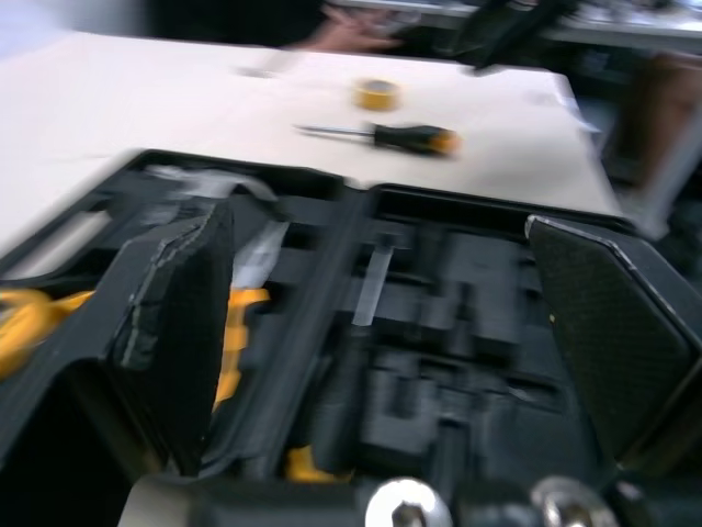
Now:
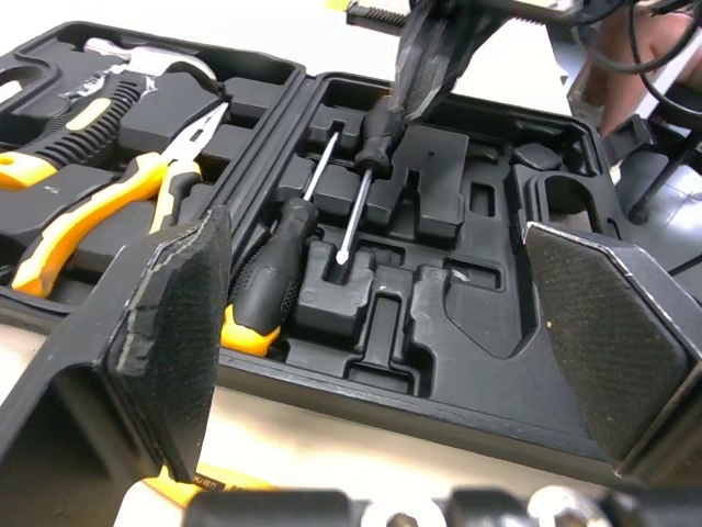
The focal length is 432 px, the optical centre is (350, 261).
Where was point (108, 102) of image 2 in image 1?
hidden
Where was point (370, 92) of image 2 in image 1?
[420, 202]
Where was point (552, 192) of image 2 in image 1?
hidden
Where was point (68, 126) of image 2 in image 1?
hidden
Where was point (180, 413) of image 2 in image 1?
on the gripper
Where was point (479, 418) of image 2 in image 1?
out of view
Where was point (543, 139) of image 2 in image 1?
hidden
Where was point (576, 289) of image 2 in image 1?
on the gripper
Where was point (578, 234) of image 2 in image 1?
on the gripper
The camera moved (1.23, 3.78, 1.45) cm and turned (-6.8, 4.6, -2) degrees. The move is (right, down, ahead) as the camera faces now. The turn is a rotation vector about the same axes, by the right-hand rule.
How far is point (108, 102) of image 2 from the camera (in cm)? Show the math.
Match in image 1: hidden, so can't triangulate
Estimated depth ≈ 25.2 cm
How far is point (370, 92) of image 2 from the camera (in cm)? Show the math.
Match in image 1: (420, 202)
Lens distortion: small
Corrected for the turn = (420, 202) rotated by (6.8, -4.6, 2) degrees = (389, 151)
Disparity in y = 151 - 92 = 59 px
Pixels from centre = 151 - 261 = -110 px
Depth = (focal length * move down - pixels from centre * move ahead) / disparity = (432 * 3.78 - (-110) * 1.45) / 59 = (1632.96 - (-159.5)) / 59 = 1792.46 / 59 = 30.4 cm
